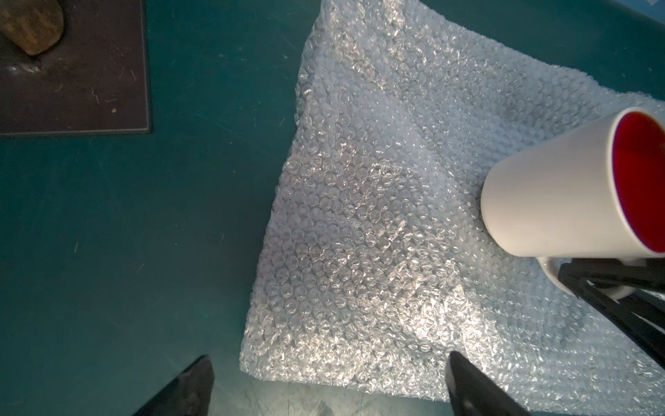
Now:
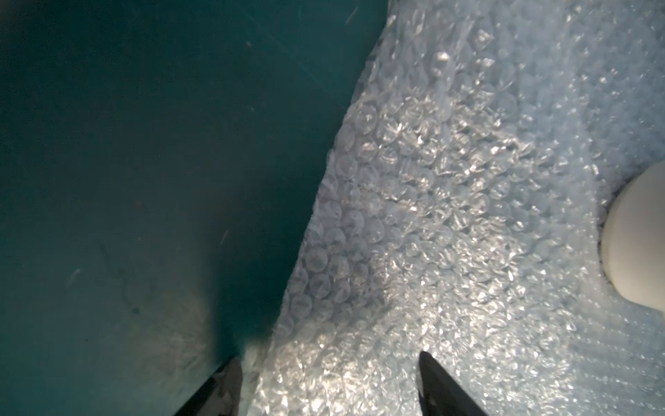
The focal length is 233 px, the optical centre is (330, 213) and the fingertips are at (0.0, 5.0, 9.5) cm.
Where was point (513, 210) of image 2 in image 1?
[391, 202]
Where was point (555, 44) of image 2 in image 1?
[390, 116]
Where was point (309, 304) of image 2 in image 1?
[273, 271]
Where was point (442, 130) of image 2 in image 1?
[336, 166]
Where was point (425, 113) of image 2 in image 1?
[323, 159]
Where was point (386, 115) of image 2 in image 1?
[303, 164]
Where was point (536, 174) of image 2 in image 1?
[398, 180]
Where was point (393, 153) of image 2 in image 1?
[312, 181]
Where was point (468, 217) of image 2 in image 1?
[366, 211]
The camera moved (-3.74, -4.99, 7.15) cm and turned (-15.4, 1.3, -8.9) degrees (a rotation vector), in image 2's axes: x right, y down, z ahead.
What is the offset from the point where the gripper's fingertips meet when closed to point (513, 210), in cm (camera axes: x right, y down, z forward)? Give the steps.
Match in image 1: (391, 202)
Lens distortion: small
Corrected for the turn = (391, 202) rotated by (15.4, -1.3, 8.9) degrees = (394, 147)
Shift in x = 394 - 513 = -119 px
Pixels from centre = 394 - 330 = 64 px
Depth = (focal length · move right - pixels from centre · move ahead) / shift = (233 · (-3.74) - 64 · 7.15) / (-119) = (-871.42 - 457.6) / (-119) = -1329.02 / (-119) = 11.2 cm
Right of the camera = (x - centre x) · depth / focal length = (513 - 330) · 11.2 / 233 = 8.8 cm
Down from the camera = (y - centre y) · depth / focal length = (210 - 213) · 11.2 / 233 = -0.1 cm
From the fingertips = (right, down, depth) - fingertips = (8.8, -0.1, 11.2) - (0.0, 5.0, 9.5) = (8.8, -5.1, 1.7) cm
Between the fingers? no
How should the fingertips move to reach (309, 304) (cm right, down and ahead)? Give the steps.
Match in image 1: (273, 271)
Lens distortion: small
Corrected for the turn = (273, 271) rotated by (15.4, -1.3, 8.9) degrees = (265, 198)
Shift in y = 198 - 304 = -106 px
Pixels from centre = 198 - 213 = -15 px
Depth = (focal length · move down - pixels from centre · move ahead) / shift = (233 · (-4.99) - (-15) · 7.15) / (-106) = (-1162.67 - (-107.25)) / (-106) = -1055.42 / (-106) = 10.0 cm
Right of the camera ≈ -0.9 cm
Down from the camera ≈ 3.6 cm
From the fingertips = (right, down, depth) - fingertips = (-0.9, 3.6, 10.0) - (0.0, 5.0, 9.5) = (-0.9, -1.4, 0.5) cm
Between the fingers? maybe
